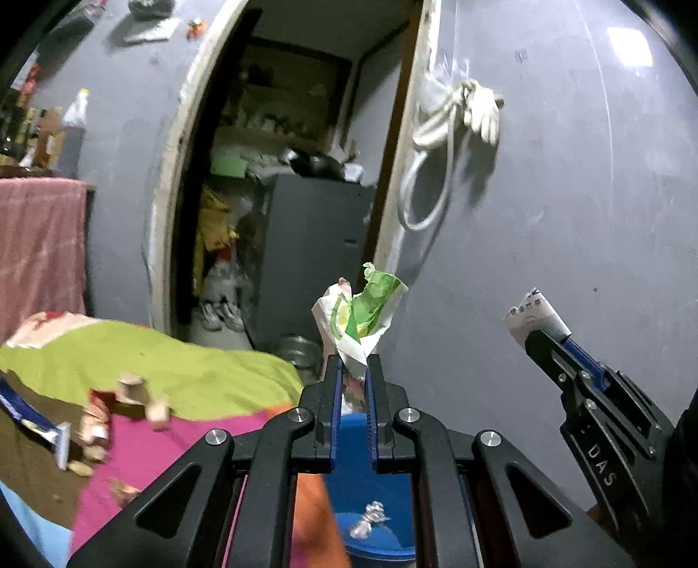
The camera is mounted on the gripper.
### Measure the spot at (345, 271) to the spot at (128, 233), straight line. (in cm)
91.3 cm.

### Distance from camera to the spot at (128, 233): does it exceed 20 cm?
Yes.

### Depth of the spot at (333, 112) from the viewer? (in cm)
168.3 cm.

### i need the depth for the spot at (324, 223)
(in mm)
1117 mm.

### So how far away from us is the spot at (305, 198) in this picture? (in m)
1.040 m.

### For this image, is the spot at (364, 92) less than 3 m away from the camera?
Yes.

